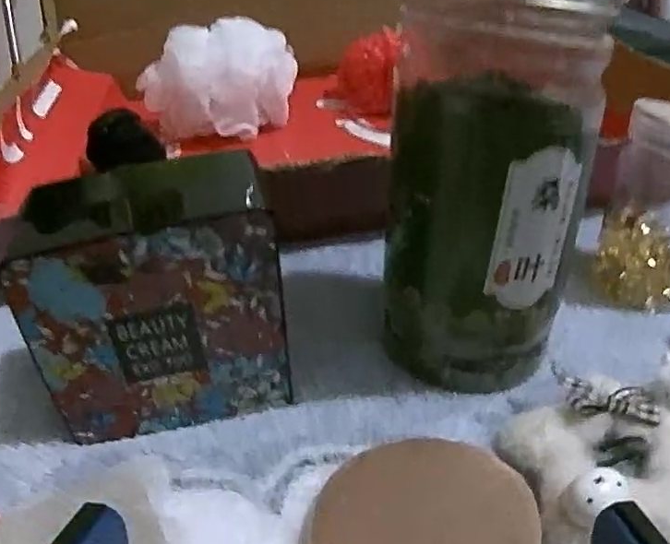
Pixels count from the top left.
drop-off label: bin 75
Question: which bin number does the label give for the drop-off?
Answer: The label gives bin 75.

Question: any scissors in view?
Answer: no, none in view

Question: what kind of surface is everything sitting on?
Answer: The things are on a pale blue, soft-looking cloth.

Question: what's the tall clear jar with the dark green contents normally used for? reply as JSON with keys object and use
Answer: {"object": "tall clear jar", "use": "storing tea leaves"}

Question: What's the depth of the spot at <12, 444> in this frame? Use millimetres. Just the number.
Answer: 146

